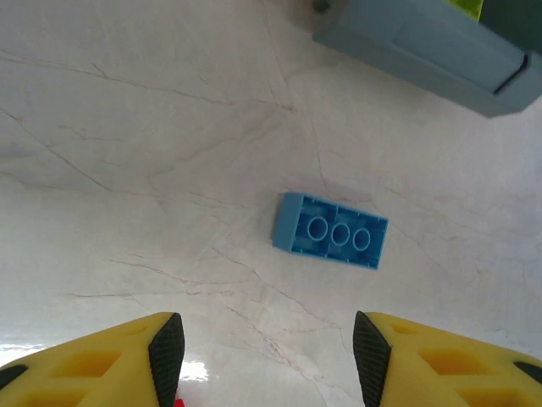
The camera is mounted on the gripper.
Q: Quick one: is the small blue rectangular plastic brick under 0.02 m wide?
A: no
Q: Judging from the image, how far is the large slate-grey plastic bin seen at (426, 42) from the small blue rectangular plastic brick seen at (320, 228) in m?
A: 0.108 m
